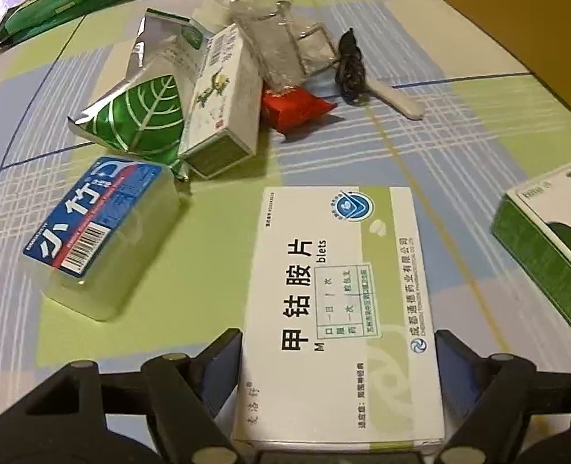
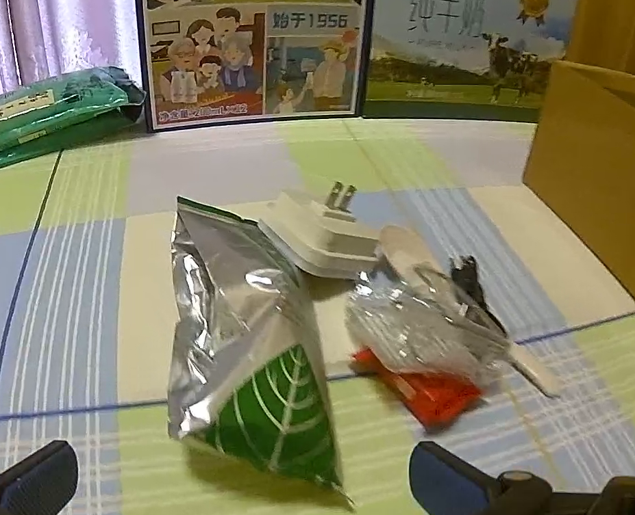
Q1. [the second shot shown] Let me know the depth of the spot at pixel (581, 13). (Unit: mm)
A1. 693 millimeters

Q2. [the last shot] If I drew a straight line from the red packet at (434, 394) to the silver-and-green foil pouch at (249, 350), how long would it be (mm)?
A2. 99 millimeters

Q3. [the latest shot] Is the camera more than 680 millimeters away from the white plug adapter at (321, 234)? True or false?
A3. False

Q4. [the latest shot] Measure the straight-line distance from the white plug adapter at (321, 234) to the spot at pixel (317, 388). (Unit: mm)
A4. 99 millimeters

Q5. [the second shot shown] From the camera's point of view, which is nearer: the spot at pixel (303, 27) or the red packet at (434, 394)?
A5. The red packet at (434, 394)

